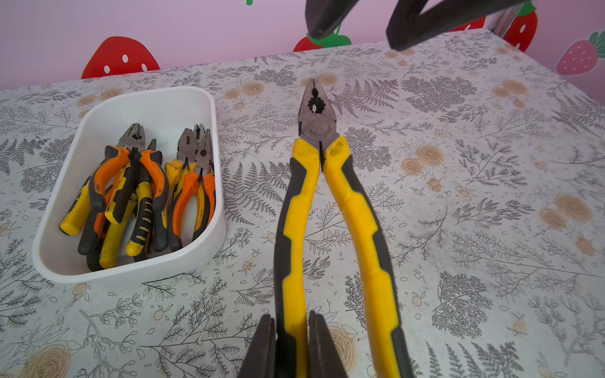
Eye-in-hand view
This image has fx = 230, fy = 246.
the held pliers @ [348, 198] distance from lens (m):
0.09
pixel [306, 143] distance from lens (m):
0.10
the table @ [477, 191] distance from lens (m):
0.31
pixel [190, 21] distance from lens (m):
0.44
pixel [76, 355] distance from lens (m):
0.21
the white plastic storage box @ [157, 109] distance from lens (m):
0.34
